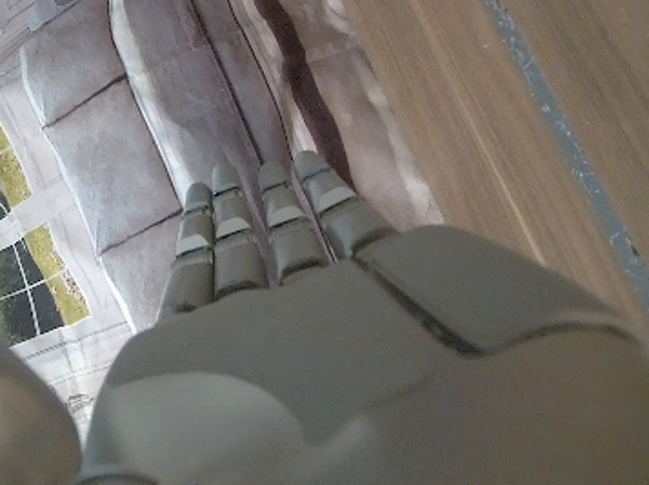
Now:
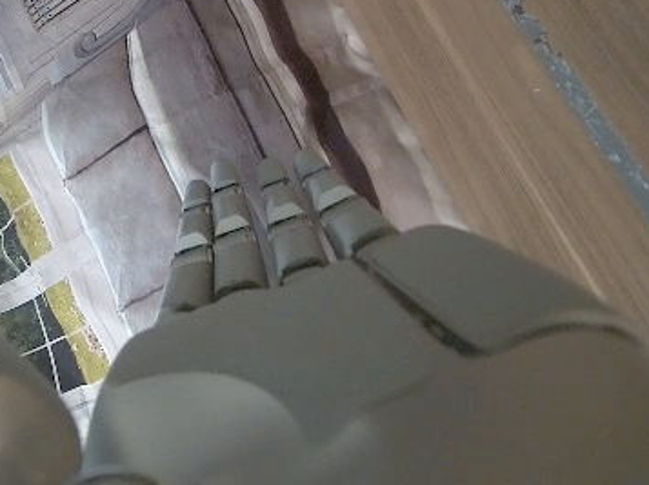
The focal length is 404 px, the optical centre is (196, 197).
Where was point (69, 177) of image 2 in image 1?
[48, 124]
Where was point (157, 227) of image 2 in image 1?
[135, 176]
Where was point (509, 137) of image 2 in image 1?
[463, 92]
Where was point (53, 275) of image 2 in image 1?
[32, 220]
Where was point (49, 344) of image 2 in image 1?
[29, 288]
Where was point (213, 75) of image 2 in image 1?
[193, 27]
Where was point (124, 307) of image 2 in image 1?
[101, 252]
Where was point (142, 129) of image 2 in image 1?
[121, 79]
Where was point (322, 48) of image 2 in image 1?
[301, 4]
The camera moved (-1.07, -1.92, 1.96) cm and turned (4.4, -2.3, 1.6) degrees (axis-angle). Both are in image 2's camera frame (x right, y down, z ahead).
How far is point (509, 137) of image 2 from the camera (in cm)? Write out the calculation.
Match in image 1: (463, 92)
Lens distortion: small, but non-square pixels can throw off triangulation
Estimated depth ~ 33.6 cm
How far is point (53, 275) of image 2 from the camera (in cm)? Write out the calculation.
Match in image 1: (32, 220)
Lens distortion: small, but non-square pixels can throw off triangulation
Estimated depth ~ 59.9 cm
